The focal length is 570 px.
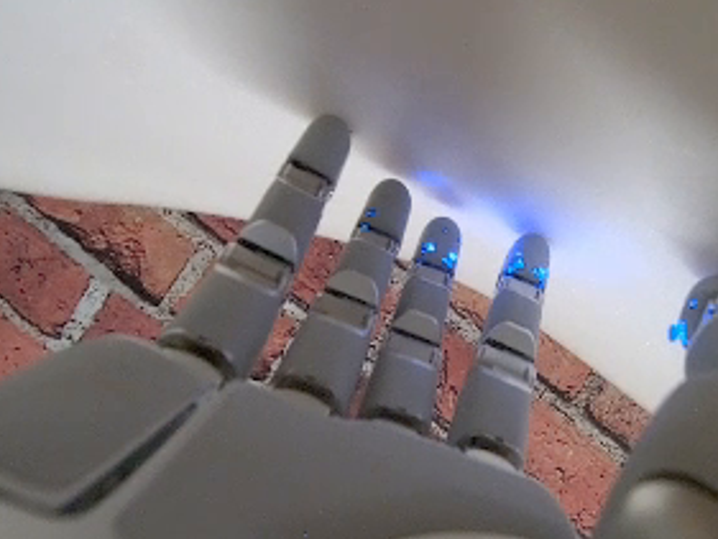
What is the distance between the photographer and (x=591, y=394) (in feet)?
1.362

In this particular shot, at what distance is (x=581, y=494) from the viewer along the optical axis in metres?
0.418

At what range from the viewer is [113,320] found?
0.480 m

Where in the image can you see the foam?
(637, 39)

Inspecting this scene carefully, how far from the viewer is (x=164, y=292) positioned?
0.473 metres

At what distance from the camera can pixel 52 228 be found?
0.487 meters

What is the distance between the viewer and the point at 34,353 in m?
0.490

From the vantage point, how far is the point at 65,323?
48.7cm

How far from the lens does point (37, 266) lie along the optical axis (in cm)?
48.9
